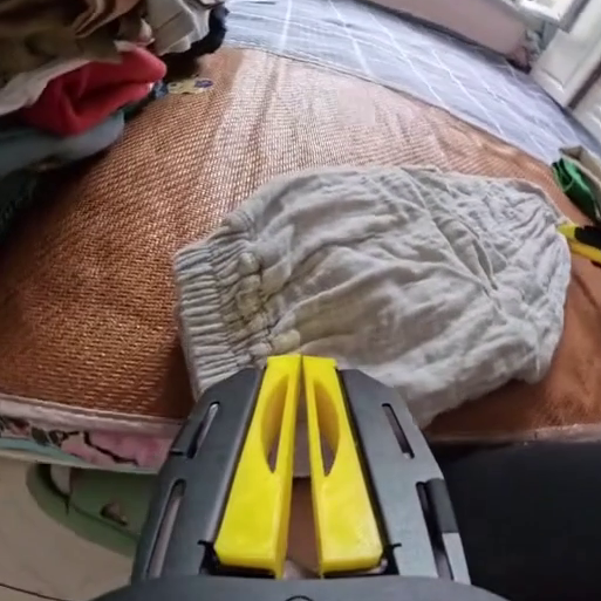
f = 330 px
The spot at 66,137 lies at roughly 46.8 centimetres from the camera.
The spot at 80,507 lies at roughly 60.0 centimetres from the camera.
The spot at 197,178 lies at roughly 71.3 centimetres from the camera.
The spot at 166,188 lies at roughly 67.0 centimetres from the camera.
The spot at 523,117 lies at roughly 231.1 centimetres from the camera.
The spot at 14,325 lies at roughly 43.2 centimetres from the camera.
